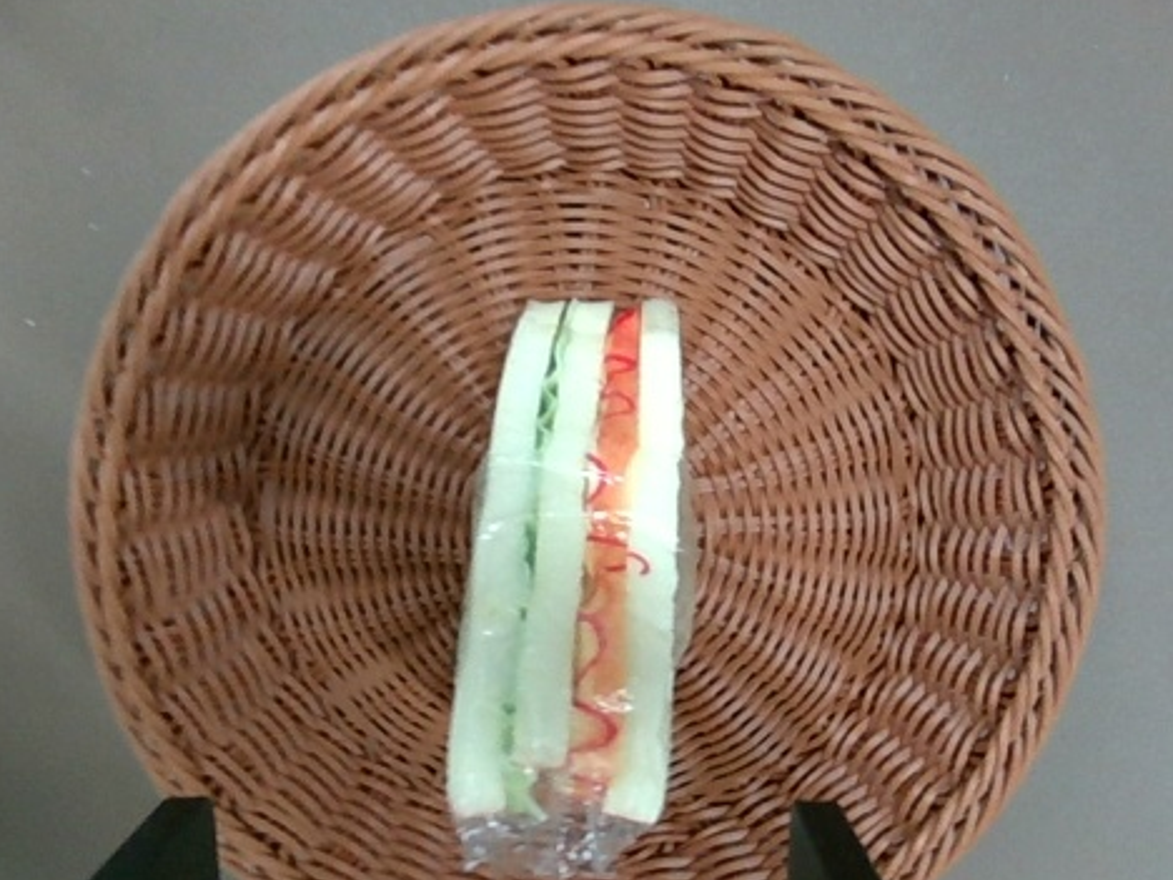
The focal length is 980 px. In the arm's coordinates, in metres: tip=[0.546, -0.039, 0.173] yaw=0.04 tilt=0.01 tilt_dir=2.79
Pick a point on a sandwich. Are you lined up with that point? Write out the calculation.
Sandwich: pixel (572, 592)
Going straight down, the gripper lands at: (529, 703)
Offset right in the image ≈ 0.010 m
Offset up in the image ≈ 0.020 m
Image right, in the arm's axes = (cos(yaw), sin(yaw)) = (cos(0.04), sin(0.04)) = (0.999, 0.040)
Image up, in the arm's axes = (-sin(yaw), cos(yaw)) = (-0.040, 0.999)
Move = offset right × image right + offset up × image up = 0.010 × (0.999, 0.040) + 0.020 × (-0.040, 0.999) = (0.009, 0.020) m
Target = tip + move = (0.546, -0.039) + (0.009, 0.020) = (0.555, -0.019) m
Length of the move = √(0.009² + 0.020²) = 0.022 m
Lined up (within 0.02 m)? 0.022 ≥ 0.02, so no
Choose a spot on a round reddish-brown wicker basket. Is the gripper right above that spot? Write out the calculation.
Round reddish-brown wicker basket: pixel (251, 392)
Going straight down, the gripper lands at: (529, 703)
Offset right in the image ≈ -0.092 m
Offset up in the image ≈ 0.065 m
Image right, in the arm's axes = (cos(yaw), sin(yaw)) = (cos(0.04), sin(0.04)) = (0.999, 0.040)
Image up, in the arm's axes = (-sin(yaw), cos(yaw)) = (-0.040, 0.999)
Move = offset right × image right + offset up × image up = -0.092 × (0.999, 0.040) + 0.065 × (-0.040, 0.999) = (-0.095, 0.061) m
Target = tip + move = (0.546, -0.039) + (-0.095, 0.061) = (0.451, 0.022) m
Length of the move = √((-0.095)² + 0.061²) = 0.113 m
Lined up (within 0.02 m)? 0.113 ≥ 0.02, so no
